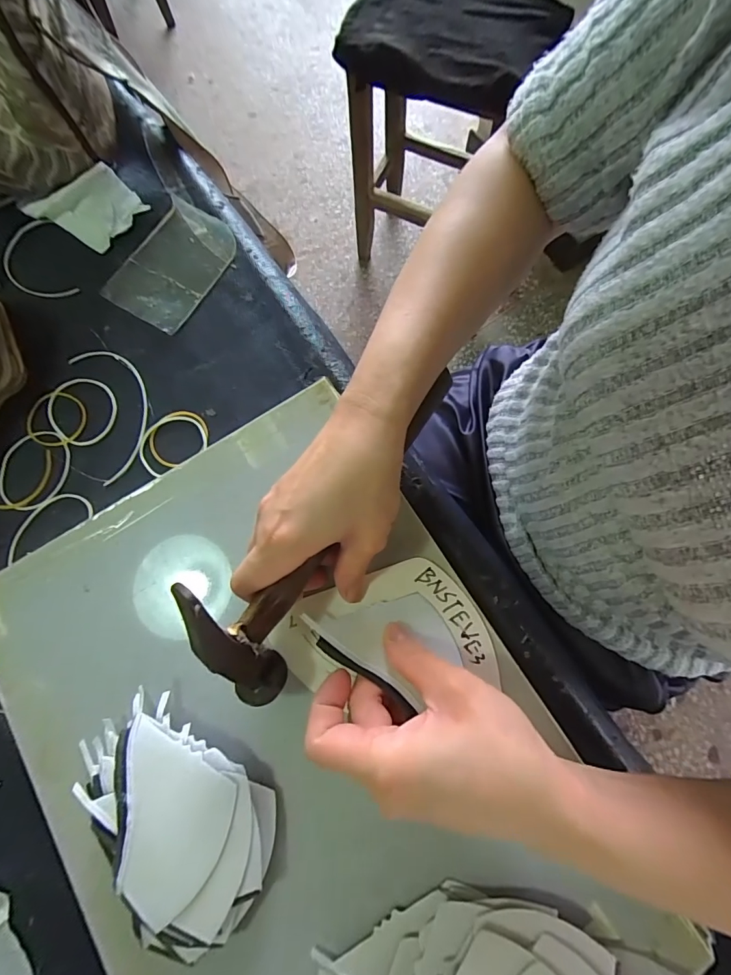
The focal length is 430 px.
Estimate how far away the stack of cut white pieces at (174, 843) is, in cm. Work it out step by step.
Edge pixels: (79, 746), (250, 908)
Actual span ~ 13.2 cm
Span in the image = sqrt((250 - 79)**2 + (908 - 746)**2) = 236 px
Depth = focal length * actual span / span in the image = 430 * 13.2 / 236 = 24.1 cm
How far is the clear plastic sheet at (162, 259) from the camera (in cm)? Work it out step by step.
Edge pixels: (212, 216), (135, 317)
Actual span ~ 10.5 cm
Span in the image = sqrt((212 - 135)**2 + (317 - 216)**2) = 127 px
Depth = focal length * actual span / span in the image = 430 * 10.5 / 127 = 35.6 cm
